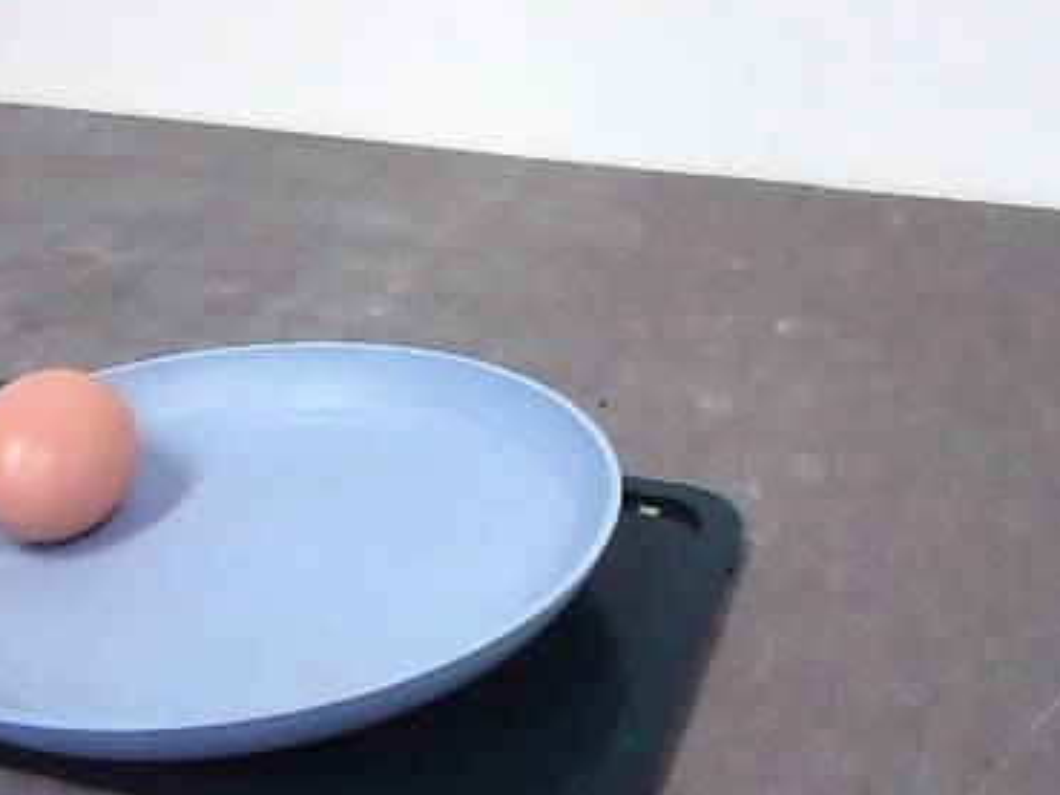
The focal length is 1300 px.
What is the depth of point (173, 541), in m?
0.365
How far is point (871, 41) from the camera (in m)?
0.652
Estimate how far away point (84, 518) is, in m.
0.352
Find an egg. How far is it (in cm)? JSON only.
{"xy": [53, 440], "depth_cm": 34.4}
